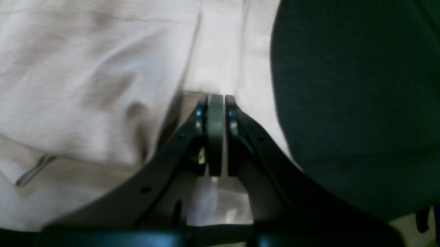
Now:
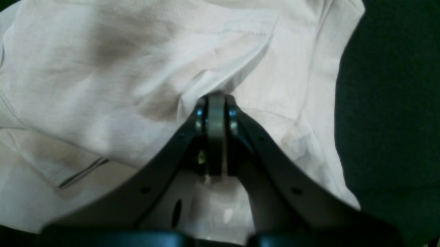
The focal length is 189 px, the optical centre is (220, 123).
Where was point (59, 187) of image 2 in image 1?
[16, 185]
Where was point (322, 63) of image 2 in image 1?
[257, 42]
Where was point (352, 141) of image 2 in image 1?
[294, 115]
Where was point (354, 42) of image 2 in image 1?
[287, 19]
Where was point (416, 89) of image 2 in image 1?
[351, 60]
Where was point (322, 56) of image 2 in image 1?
[256, 36]
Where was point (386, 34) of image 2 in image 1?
[317, 9]
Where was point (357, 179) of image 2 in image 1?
[303, 152]
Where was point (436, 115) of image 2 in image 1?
[373, 84]
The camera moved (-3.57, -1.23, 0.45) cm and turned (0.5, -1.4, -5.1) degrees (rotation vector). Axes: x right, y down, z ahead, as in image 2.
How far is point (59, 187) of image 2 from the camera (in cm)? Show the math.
Same point in image 1: (16, 185)
Lens distortion: too large to triangulate
Depth ≈ 14.0 cm
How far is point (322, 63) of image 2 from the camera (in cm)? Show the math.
Same point in image 1: (257, 42)
Lens distortion: small
Without the rotation = (257, 42) rotated by (-0.5, 1.4, 5.1) degrees = (269, 47)
Disparity in x = 269 - 322 = -53 px
Pixels from centre = 269 - 220 = 49 px
Depth = (focal length · move right - pixels from centre · move ahead) / disparity = (189 · (-3.57) - 49 · 0.45) / (-53) = (-674.73 - 22.05) / (-53) = -696.78 / (-53) = 13.1 cm
